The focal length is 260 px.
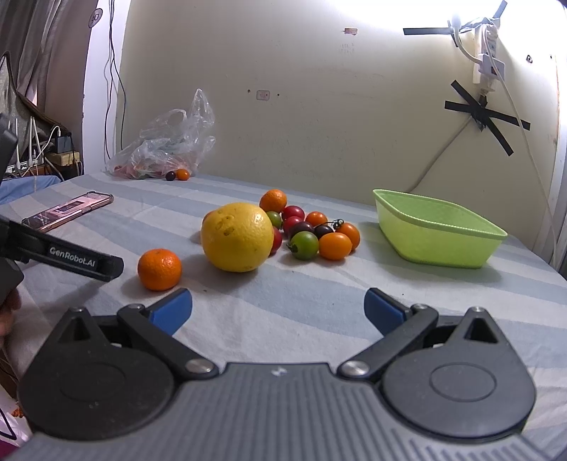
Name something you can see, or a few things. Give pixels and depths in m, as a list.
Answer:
- big yellow grapefruit (236,237): 0.204 m
- green basket (438,234): 0.240 m
- tangerine (160,270): 0.191 m

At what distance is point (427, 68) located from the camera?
41.4 cm

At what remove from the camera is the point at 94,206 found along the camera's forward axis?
346 mm

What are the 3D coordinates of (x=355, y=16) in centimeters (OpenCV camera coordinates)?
(17.3, -47.1, 42.6)

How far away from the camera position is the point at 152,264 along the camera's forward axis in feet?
0.623

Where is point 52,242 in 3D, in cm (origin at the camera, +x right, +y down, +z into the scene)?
(-16.0, 1.0, 13.7)

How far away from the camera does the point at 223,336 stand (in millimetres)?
161

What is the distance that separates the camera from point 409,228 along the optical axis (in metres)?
0.253

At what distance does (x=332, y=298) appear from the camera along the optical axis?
0.681 feet

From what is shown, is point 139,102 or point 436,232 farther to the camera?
point 139,102

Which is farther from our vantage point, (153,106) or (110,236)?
(153,106)

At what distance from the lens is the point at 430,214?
387 mm

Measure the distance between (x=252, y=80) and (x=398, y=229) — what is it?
1.635ft

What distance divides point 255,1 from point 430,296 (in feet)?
2.365

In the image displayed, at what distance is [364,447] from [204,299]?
179 millimetres

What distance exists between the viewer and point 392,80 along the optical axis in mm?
455

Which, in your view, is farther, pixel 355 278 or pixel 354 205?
pixel 354 205

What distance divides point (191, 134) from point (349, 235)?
1.630 ft
